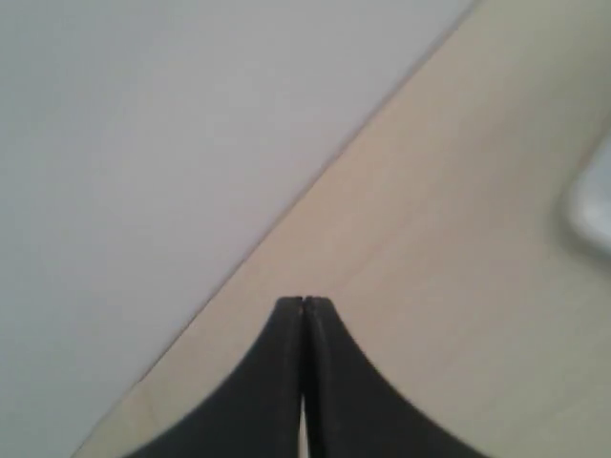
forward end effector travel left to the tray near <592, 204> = 0.223 m
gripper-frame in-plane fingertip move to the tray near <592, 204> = 0.208 m to the right, 0.047 m down
